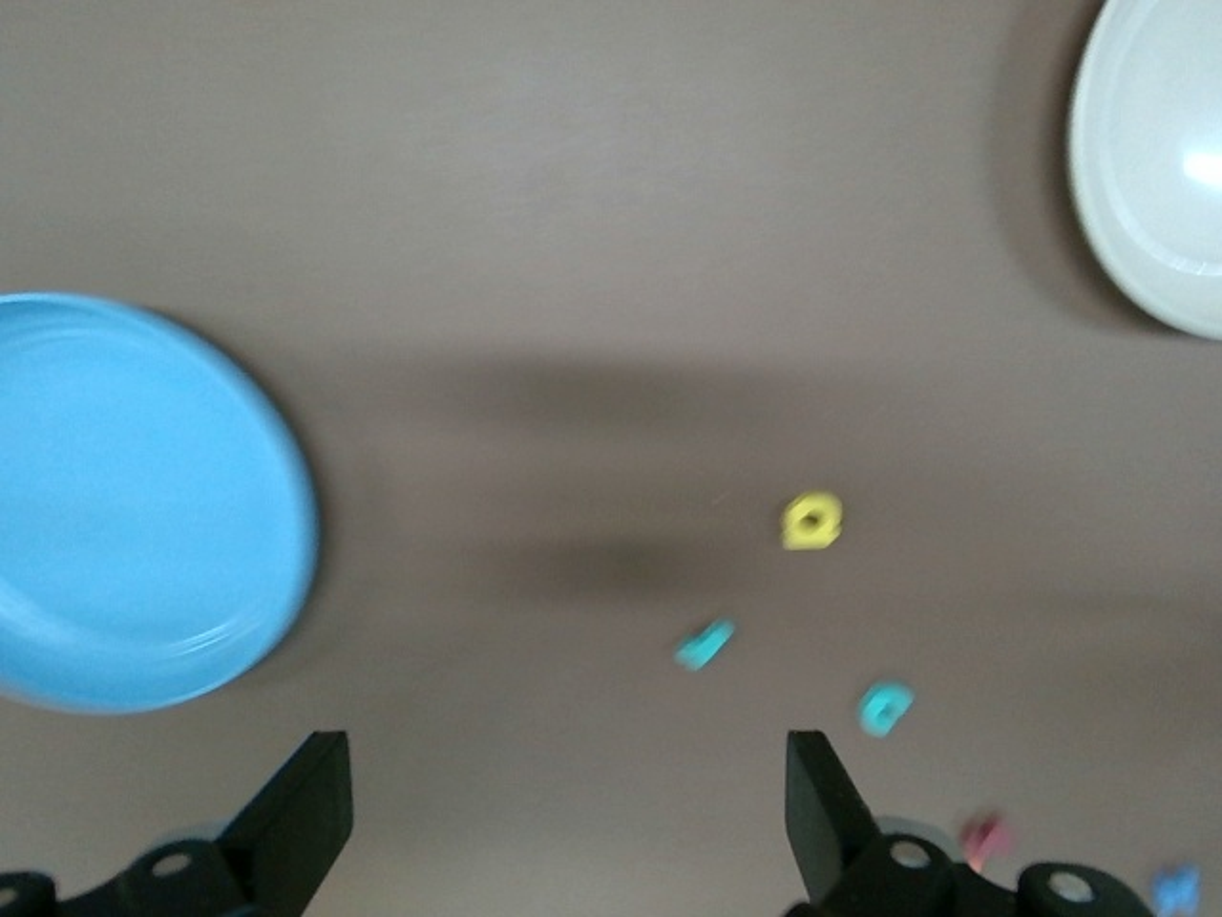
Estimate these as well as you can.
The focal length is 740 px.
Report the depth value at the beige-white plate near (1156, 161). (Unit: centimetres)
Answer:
32.6 cm
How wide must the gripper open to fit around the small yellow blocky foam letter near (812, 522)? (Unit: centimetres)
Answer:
3.1 cm
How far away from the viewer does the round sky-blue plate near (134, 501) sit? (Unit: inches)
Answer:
13.9 in
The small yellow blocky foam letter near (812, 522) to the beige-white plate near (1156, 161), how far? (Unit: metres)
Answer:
0.222 m
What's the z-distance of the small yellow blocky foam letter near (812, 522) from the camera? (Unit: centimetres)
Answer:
37.8 cm
